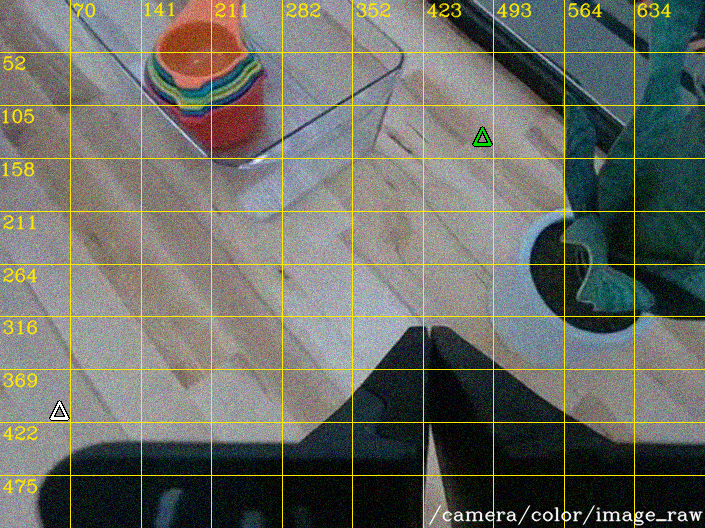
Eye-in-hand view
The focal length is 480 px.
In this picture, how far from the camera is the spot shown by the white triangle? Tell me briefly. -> Roughly 32.5 centimetres.
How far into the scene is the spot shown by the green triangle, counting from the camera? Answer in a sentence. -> It's roughly 43.3 centimetres from the lens.
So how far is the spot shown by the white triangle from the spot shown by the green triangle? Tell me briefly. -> Approximately 39.6 centimetres.
